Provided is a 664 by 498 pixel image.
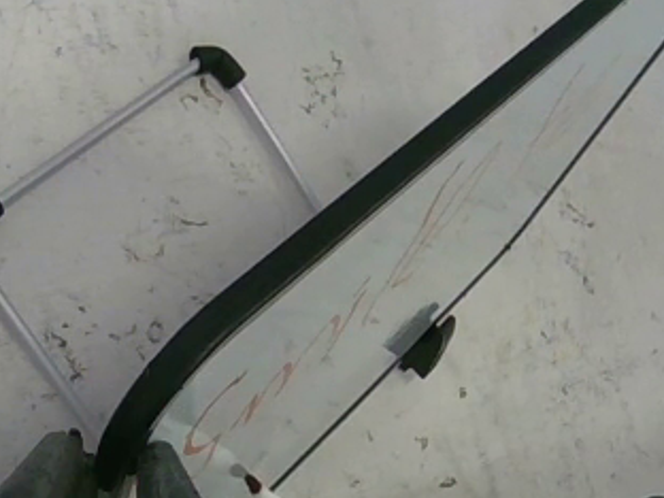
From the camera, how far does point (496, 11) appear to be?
1.783 feet

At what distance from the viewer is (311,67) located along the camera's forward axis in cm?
44.2

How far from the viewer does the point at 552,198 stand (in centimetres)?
53.7

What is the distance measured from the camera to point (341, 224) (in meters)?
0.14

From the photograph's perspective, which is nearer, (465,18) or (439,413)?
(439,413)

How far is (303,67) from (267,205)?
0.241 feet

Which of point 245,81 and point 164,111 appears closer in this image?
point 164,111

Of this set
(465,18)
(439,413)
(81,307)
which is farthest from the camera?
(465,18)

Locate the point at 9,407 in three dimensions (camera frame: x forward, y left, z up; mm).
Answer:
(306, 112, -55)

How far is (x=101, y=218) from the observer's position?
0.35 m

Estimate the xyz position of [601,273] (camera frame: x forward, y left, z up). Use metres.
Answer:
(0.552, -0.145, -0.015)

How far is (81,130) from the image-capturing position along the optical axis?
353mm

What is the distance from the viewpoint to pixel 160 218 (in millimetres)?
367

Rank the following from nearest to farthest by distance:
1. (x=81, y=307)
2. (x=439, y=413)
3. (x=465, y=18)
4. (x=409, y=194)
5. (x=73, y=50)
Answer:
1. (x=409, y=194)
2. (x=81, y=307)
3. (x=73, y=50)
4. (x=439, y=413)
5. (x=465, y=18)

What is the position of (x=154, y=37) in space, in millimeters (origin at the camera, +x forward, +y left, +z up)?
(387, 75, 88)

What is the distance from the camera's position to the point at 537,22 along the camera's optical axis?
56.6cm

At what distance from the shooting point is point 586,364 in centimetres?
52.4

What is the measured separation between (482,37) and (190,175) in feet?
0.70

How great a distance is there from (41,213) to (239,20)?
13.9 cm

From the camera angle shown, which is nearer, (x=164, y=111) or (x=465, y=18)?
(x=164, y=111)

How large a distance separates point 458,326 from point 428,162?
0.31 meters

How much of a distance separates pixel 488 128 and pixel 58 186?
0.652 feet

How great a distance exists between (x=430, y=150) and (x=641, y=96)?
19.40 inches
